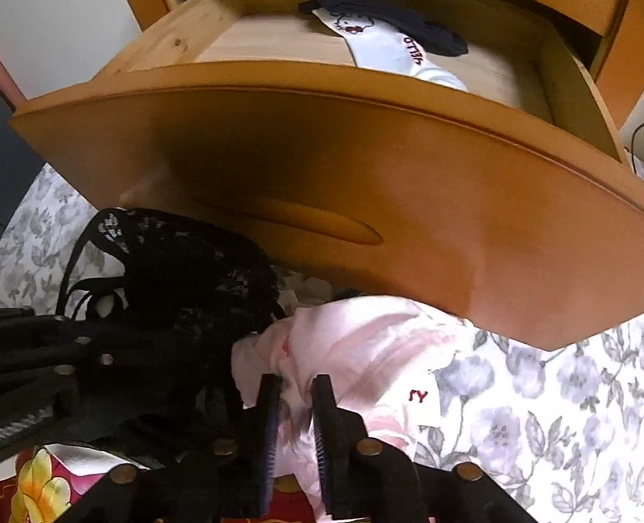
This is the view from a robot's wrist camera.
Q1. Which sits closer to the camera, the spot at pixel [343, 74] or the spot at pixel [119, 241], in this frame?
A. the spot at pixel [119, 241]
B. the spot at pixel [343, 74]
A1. B

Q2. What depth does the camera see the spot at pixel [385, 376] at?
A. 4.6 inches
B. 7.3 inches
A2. A

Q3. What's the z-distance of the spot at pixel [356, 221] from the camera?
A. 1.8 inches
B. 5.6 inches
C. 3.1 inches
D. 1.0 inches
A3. B

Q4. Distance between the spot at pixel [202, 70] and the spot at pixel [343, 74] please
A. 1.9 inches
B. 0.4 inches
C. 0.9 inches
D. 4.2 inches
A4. A

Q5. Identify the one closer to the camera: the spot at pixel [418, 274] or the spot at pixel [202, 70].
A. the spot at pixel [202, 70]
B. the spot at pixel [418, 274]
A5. A

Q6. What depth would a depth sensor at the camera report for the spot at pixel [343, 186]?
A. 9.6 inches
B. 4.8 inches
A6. B

